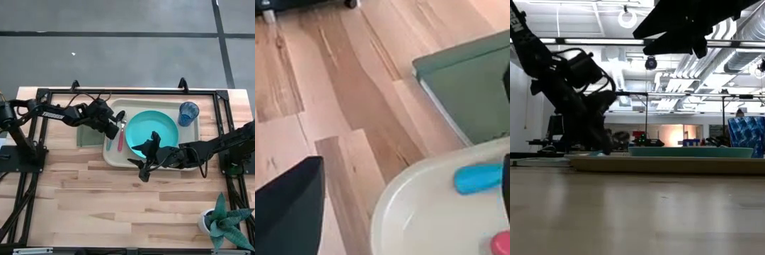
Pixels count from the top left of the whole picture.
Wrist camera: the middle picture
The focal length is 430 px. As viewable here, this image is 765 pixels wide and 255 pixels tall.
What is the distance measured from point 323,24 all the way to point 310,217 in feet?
1.391

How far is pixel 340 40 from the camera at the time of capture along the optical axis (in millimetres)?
465

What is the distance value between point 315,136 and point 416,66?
0.122m

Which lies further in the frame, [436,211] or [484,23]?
[484,23]

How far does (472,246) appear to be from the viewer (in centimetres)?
29.8

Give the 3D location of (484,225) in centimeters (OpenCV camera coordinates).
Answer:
(7.2, 6.9, 30.7)

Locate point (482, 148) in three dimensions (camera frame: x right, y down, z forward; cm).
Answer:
(7.8, 1.6, 33.4)

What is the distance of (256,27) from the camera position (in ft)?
1.610

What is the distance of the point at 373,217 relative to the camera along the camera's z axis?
0.959 ft

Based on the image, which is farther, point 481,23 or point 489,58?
point 481,23

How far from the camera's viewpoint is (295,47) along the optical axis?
0.462 m

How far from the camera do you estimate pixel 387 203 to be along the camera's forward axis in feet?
0.975

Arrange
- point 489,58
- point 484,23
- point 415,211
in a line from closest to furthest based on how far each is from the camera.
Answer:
point 415,211 < point 489,58 < point 484,23

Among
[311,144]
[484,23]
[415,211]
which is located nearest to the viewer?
[415,211]

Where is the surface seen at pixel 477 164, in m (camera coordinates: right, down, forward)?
(0.073, 0.028, 0.332)

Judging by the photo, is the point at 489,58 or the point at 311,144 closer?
the point at 311,144

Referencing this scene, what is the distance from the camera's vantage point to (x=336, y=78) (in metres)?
0.423

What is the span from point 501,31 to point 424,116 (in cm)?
15.3

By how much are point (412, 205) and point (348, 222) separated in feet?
0.160

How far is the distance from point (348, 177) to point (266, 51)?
19.6 centimetres

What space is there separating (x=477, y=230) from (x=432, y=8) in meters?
0.286

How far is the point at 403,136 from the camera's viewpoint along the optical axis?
36.9 centimetres

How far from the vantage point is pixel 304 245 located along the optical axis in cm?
8.6
